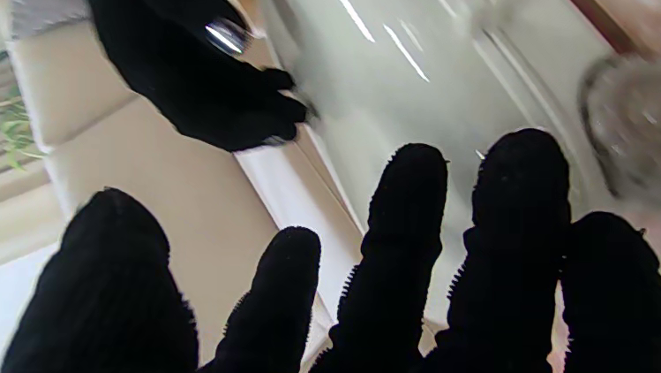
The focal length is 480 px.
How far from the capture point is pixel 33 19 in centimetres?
76.4

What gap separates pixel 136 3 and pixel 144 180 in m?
0.458

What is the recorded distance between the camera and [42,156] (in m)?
0.648

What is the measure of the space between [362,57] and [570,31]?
0.082 meters

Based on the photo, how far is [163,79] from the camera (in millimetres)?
233

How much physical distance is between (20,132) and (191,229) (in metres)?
0.309

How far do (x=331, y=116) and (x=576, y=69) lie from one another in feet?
0.379

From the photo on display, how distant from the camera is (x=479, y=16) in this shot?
0.184m

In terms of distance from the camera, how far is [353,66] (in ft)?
0.730

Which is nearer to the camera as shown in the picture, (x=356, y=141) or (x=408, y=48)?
(x=408, y=48)

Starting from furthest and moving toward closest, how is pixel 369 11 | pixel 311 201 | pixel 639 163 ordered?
1. pixel 311 201
2. pixel 369 11
3. pixel 639 163

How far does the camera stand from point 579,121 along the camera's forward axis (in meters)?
0.175

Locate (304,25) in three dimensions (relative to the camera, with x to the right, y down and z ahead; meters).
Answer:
(-0.014, -0.081, 0.244)

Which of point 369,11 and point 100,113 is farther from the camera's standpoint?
point 100,113

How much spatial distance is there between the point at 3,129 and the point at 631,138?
0.768 m

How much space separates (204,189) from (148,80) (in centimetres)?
41.5

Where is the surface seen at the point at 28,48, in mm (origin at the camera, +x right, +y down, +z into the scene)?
(-475, -217, 731)

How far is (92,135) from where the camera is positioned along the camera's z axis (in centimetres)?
66.1

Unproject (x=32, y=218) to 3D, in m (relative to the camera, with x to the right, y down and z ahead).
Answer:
(-0.391, 0.042, 0.607)

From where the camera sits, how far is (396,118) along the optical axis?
0.696 feet

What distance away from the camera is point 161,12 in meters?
0.207

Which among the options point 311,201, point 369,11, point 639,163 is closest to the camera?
point 639,163

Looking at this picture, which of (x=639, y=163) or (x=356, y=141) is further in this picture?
(x=356, y=141)
